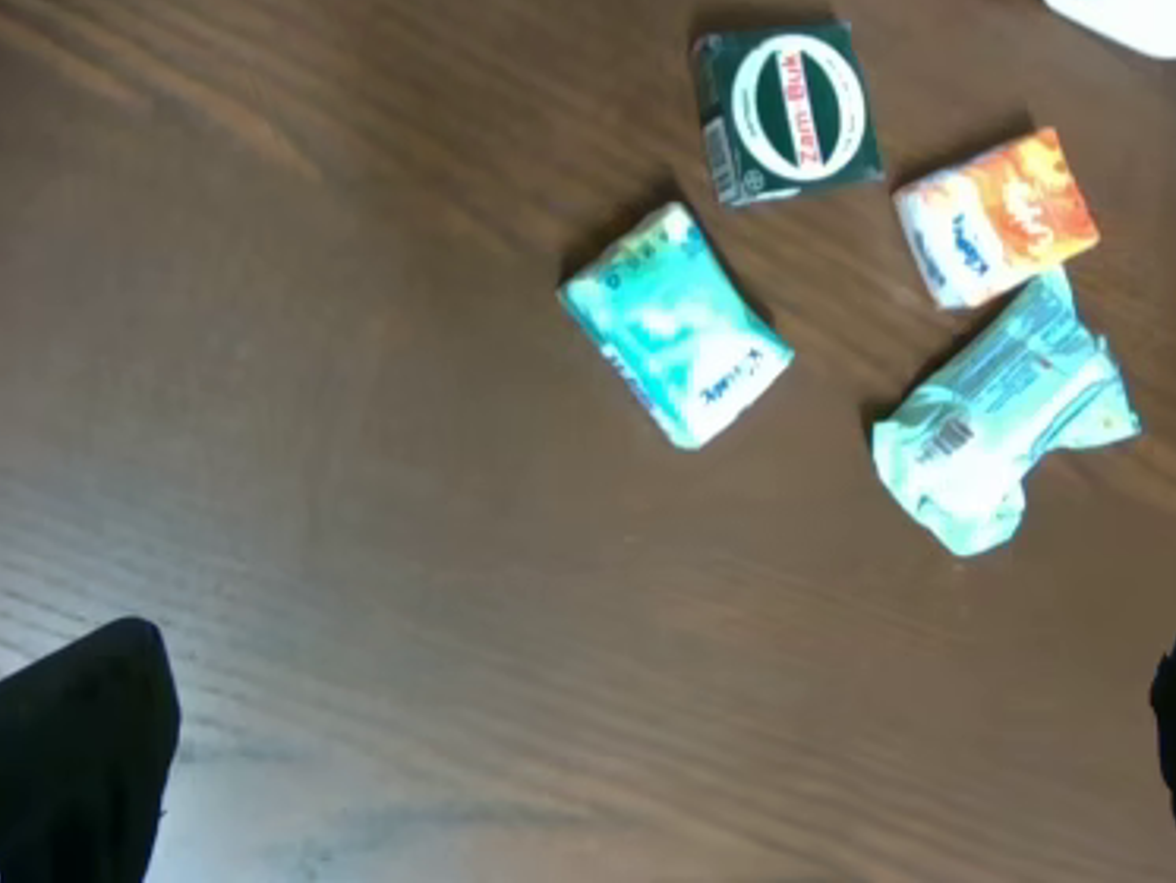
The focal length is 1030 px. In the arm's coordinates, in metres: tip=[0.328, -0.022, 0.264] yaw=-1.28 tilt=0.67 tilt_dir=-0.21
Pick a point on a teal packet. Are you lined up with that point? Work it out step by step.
Teal packet: at (695, 351)
Going straight down, the gripper lands at: (364, 501)
Offset right in the picture ≈ 0.107 m
Offset up in the picture ≈ 0.053 m
Picture right, in the arm's axes = (cos(yaw), sin(yaw)) = (cos(-1.28), sin(-1.28)) = (0.287, -0.958)
Picture up, in the arm's axes = (-sin(yaw), cos(yaw)) = (0.958, 0.287)
Move = offset right × picture right + offset up × picture up = 0.107 × (0.287, -0.958) + 0.053 × (0.958, 0.287) = (0.081, -0.087) m
Goal = tip + move = (0.328, -0.022) + (0.081, -0.087) = (0.409, -0.109) m
Distance to move = √(0.081² + (-0.087)²) = 0.119 m
Lined up (within 0.02 m)? 0.119 ≥ 0.02, so no
